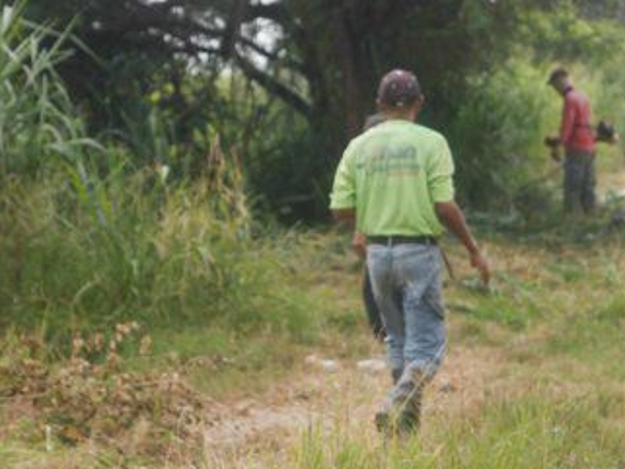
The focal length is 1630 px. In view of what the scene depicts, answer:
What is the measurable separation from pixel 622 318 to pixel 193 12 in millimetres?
7999

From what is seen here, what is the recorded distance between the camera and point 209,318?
11459 millimetres

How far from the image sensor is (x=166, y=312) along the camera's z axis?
11.2m

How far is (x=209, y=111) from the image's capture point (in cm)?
1827

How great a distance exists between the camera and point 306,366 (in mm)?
10849

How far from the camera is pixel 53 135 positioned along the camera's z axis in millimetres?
11768

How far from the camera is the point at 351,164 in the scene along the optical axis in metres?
7.74

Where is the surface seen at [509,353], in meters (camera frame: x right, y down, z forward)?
(1.37, 0.83, 11.32)

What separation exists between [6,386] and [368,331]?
378 cm

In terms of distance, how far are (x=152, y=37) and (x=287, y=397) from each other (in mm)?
9399

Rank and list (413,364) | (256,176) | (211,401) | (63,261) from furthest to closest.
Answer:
(256,176), (63,261), (211,401), (413,364)

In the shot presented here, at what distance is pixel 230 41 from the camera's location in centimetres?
1850

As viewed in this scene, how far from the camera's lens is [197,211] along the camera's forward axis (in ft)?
39.2

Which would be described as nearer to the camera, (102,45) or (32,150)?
(32,150)

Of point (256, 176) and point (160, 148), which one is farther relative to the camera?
point (256, 176)

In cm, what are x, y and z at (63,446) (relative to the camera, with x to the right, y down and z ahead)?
(-123, 105, 815)

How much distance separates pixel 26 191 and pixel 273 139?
7579 millimetres

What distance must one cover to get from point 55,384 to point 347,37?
32.7 ft

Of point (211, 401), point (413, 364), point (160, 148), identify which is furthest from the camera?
point (160, 148)

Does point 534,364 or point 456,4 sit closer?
point 534,364

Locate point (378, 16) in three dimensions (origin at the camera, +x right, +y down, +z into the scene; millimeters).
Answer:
(739, -2433, 18171)

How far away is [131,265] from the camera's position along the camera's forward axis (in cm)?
1115

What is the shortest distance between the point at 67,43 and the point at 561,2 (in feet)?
18.1
